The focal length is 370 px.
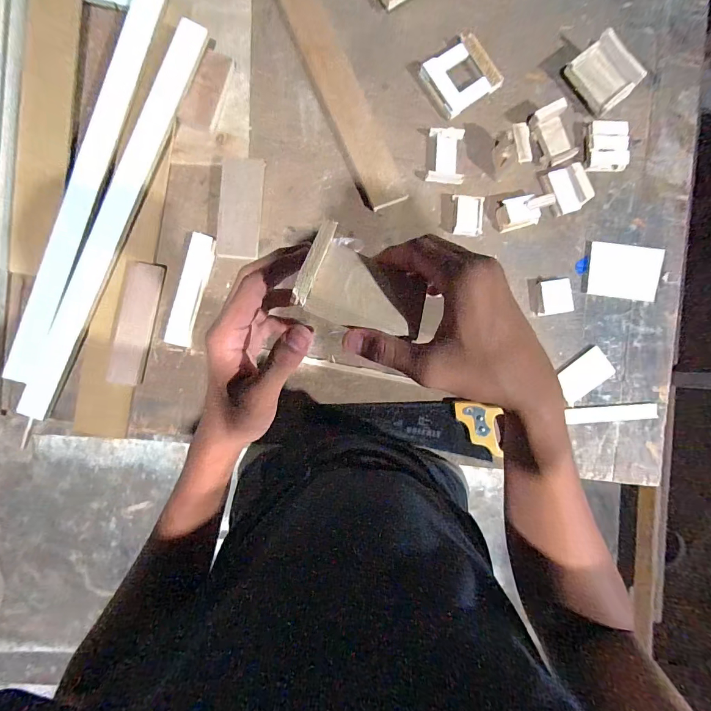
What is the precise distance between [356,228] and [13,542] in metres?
1.682

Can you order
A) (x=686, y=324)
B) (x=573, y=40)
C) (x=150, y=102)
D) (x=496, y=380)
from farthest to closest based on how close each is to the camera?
(x=686, y=324) > (x=573, y=40) > (x=150, y=102) > (x=496, y=380)

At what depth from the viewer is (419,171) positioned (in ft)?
2.265

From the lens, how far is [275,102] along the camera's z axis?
0.690 meters

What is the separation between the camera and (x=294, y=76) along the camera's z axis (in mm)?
689

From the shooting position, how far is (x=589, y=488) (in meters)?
1.462

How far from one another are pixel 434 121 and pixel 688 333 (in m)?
1.237

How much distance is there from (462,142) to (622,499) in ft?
5.027

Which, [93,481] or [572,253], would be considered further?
[93,481]

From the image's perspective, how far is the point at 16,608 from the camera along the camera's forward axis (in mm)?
1351

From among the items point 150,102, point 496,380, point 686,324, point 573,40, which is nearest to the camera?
point 496,380

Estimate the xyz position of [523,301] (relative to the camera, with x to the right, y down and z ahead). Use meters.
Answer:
(0.315, -0.101, 0.697)

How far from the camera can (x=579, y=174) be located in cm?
67.0

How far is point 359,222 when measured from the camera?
0.693 metres

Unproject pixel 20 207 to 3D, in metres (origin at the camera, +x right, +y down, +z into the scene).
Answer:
(-0.565, -0.250, 0.628)

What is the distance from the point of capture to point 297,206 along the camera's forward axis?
0.690 m

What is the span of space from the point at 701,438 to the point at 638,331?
0.845 m

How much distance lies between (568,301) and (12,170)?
98.8cm

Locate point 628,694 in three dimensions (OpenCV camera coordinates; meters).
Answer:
(0.189, 0.235, 0.258)

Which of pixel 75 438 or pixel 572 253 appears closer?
pixel 572 253

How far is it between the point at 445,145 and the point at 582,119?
0.272 metres

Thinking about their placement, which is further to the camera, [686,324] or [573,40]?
[686,324]

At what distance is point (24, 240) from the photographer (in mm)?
639
